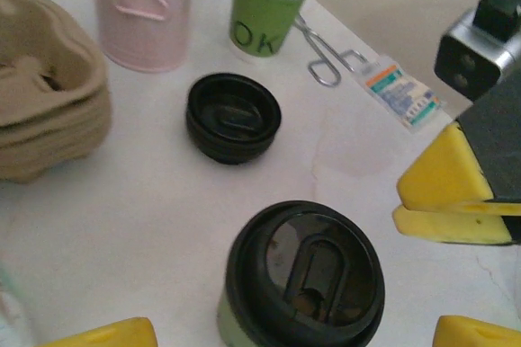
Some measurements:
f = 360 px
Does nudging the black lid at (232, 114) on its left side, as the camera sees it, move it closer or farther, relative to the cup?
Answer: Farther
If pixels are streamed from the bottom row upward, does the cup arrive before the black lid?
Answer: No
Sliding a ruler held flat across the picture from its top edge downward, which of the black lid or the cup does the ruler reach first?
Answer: The cup
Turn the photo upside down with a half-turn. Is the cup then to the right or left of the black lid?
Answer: Right
